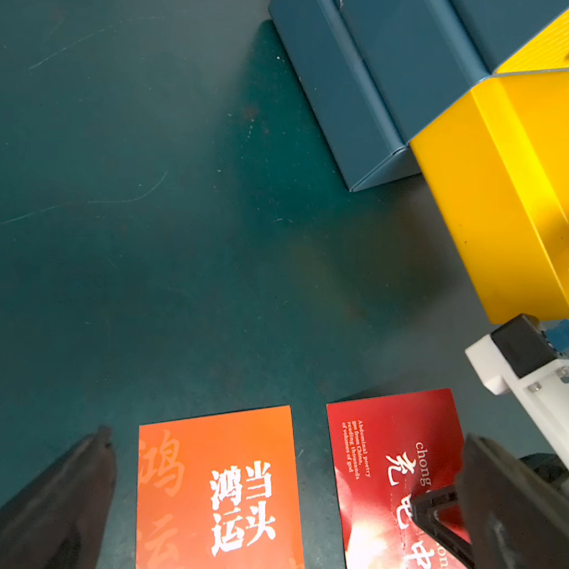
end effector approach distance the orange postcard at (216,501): 7.1 centimeters
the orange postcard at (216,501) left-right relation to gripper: Left
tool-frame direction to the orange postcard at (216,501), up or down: Down
